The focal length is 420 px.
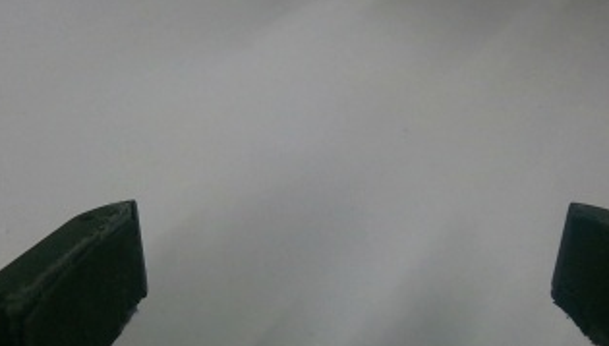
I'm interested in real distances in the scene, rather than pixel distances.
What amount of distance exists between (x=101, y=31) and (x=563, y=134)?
0.825ft

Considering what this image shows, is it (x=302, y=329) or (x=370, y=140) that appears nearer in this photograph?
(x=302, y=329)

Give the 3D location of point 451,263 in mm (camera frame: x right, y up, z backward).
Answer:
(56, -35, -157)

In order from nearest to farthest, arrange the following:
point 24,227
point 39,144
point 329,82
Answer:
point 24,227 < point 39,144 < point 329,82

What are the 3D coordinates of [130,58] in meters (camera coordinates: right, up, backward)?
(-0.092, 0.060, -0.226)

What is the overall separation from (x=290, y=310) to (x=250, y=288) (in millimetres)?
16

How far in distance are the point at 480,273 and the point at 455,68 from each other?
123 mm

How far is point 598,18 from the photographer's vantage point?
270 mm

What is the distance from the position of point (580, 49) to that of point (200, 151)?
22.8 centimetres

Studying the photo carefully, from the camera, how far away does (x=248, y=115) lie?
7.99 inches

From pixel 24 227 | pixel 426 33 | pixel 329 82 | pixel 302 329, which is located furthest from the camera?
pixel 426 33

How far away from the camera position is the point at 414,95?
0.710ft

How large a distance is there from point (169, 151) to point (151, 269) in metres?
0.057

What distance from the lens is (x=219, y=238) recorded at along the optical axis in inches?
6.32

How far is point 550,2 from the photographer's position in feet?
0.917

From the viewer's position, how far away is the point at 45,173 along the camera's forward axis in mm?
177

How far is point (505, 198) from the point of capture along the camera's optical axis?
0.178 meters

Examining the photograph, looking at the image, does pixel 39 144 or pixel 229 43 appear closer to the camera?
pixel 39 144

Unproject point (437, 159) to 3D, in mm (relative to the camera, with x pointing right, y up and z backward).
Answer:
(60, 6, -190)

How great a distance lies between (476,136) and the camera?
0.655ft

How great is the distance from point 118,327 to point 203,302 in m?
0.068

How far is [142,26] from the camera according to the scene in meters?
0.245

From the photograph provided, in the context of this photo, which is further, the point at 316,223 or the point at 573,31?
the point at 573,31
